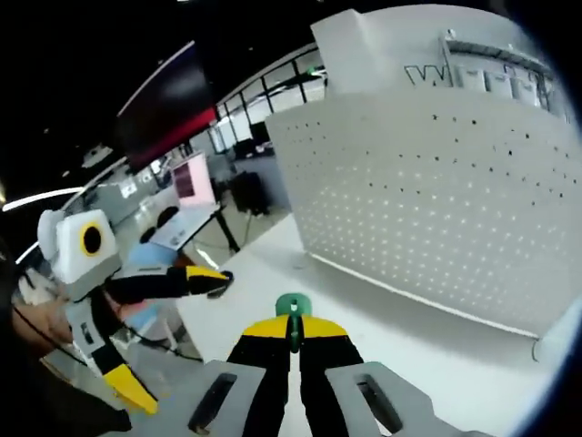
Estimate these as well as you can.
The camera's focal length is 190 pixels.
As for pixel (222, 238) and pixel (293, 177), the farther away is pixel (222, 238).
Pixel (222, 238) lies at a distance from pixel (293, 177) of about 2.46 meters.
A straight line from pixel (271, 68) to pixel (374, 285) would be 4.55 meters long.
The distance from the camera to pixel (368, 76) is 1.78 meters.
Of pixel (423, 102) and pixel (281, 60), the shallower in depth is pixel (423, 102).
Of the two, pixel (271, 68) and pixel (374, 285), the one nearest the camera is pixel (374, 285).
